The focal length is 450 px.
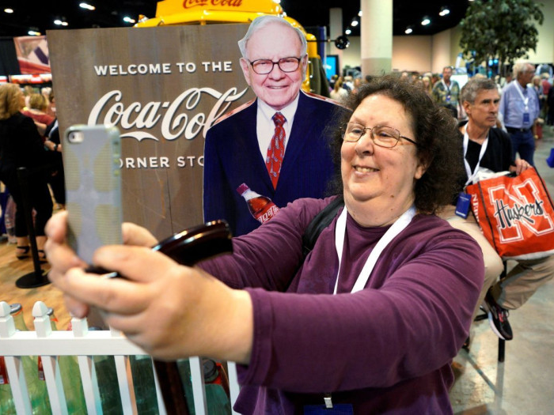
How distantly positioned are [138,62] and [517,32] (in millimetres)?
8091

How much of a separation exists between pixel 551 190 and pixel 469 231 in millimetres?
5109

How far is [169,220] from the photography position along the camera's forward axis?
2.33m

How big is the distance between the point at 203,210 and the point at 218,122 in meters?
0.46

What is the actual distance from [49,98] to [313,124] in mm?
5474

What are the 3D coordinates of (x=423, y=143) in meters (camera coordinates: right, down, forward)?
(0.38, -0.17, 1.19)

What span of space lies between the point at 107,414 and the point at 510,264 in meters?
3.85

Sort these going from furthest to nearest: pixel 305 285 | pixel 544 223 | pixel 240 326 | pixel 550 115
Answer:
pixel 550 115, pixel 544 223, pixel 305 285, pixel 240 326

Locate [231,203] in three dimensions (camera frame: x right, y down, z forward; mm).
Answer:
(-209, -18, 2088)

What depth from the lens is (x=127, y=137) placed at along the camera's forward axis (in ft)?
7.31

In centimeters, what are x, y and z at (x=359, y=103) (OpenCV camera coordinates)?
(23, -29, 125)

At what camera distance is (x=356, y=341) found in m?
0.62

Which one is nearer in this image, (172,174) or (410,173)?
(410,173)

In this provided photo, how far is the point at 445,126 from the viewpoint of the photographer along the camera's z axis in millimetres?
1244

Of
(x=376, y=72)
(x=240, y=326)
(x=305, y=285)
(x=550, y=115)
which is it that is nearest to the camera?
(x=240, y=326)

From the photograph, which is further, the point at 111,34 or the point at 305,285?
the point at 111,34

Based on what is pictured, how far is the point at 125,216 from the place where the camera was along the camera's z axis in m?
2.32

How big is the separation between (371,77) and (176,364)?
0.99m

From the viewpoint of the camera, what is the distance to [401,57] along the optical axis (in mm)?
30012

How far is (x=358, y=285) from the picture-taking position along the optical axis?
3.34 ft

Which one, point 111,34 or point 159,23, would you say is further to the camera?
point 159,23

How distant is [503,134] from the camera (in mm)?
3038

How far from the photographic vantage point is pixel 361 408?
0.96m
